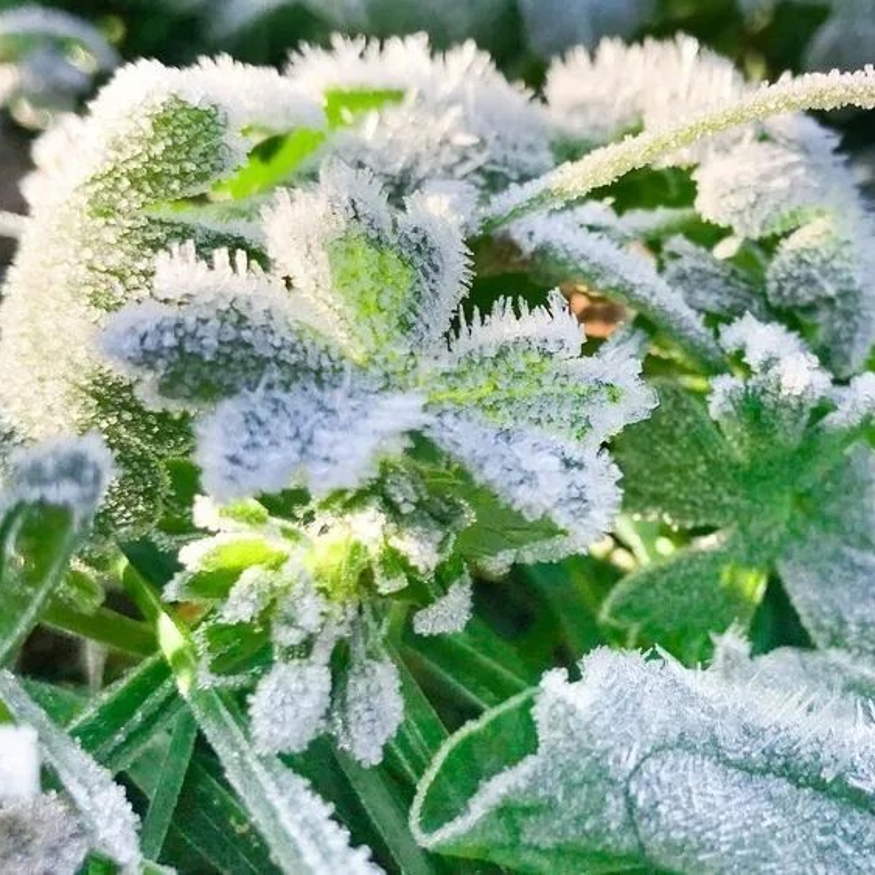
How far away from the viewer does the curved stem at (869, 92) sit, in metres?
0.132 m
